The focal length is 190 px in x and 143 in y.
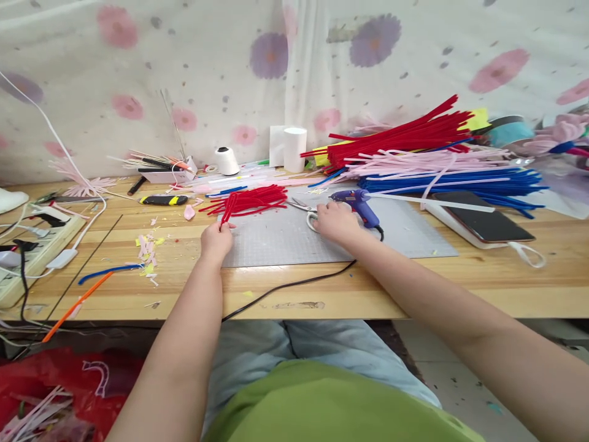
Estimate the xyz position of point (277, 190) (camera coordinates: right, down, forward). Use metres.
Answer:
(-0.046, -0.106, 0.505)

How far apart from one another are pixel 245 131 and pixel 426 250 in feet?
1.924

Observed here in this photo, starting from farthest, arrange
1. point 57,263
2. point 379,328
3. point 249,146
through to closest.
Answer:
point 249,146
point 379,328
point 57,263

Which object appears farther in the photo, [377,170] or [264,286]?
[377,170]

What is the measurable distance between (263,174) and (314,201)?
0.216 meters

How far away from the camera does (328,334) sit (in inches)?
14.92

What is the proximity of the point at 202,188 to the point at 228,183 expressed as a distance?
81 millimetres

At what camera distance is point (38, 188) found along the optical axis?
54.3 centimetres

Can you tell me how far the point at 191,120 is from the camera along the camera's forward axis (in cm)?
49.4

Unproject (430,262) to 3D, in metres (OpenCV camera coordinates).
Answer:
(0.230, 0.095, 0.397)

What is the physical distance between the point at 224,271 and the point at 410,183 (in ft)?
1.598

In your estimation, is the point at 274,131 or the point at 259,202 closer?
the point at 259,202

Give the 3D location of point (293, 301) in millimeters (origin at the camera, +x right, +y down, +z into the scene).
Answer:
(-4, 172, 321)

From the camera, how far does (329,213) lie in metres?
0.385

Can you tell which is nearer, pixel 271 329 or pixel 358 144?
pixel 271 329

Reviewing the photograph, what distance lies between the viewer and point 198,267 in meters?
0.298

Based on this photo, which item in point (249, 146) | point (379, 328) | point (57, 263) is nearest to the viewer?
point (57, 263)

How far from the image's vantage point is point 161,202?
0.481 meters

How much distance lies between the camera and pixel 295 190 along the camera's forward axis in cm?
54.8

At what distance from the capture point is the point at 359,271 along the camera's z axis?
0.370 meters

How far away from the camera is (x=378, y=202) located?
508 millimetres

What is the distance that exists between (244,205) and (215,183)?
176 millimetres

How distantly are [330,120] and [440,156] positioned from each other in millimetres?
294
